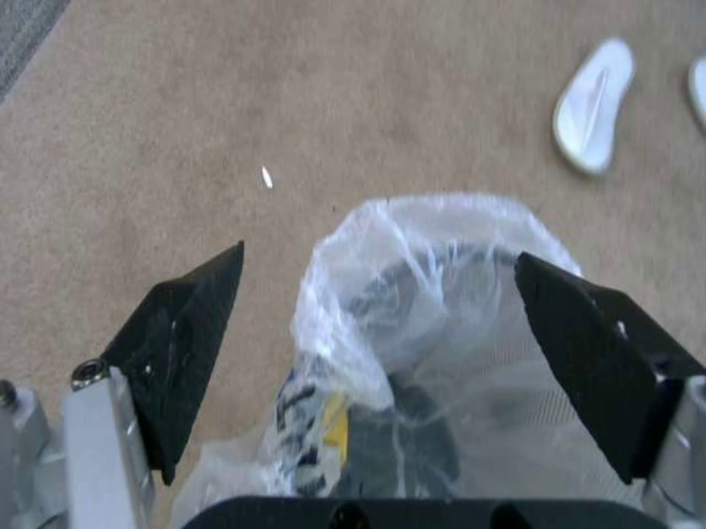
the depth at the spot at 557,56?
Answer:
About 27 in.
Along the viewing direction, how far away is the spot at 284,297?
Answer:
About 19 in.
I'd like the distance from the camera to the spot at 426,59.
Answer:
About 25 in.
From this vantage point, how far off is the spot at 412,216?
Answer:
About 9 in.
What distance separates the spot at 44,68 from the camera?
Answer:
About 21 in.
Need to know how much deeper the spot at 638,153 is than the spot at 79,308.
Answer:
About 8 in.
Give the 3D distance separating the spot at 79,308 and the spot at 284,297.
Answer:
About 10 in.
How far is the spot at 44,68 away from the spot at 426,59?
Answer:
About 24 in.
